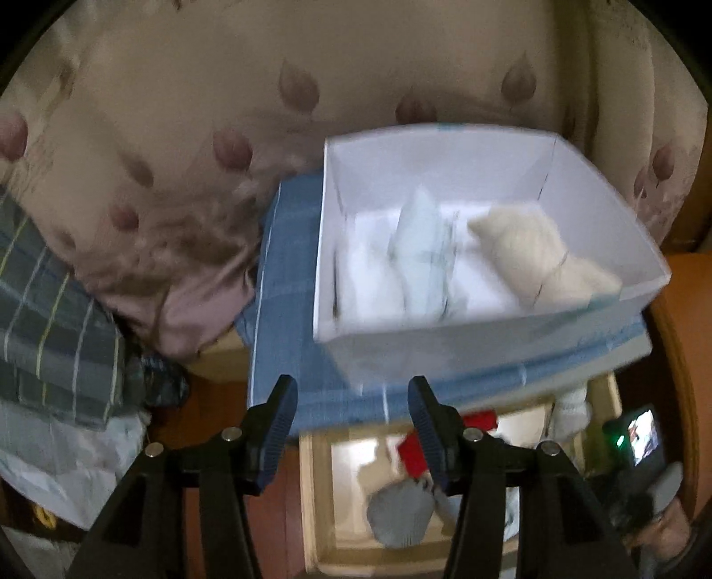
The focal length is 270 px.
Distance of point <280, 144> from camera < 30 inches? yep
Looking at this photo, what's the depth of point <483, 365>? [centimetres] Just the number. 20.8
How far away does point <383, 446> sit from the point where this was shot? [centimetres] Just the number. 33.1
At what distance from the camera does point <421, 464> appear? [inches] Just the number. 10.8
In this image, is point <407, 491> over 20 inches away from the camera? nope
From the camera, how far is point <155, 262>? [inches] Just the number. 19.9
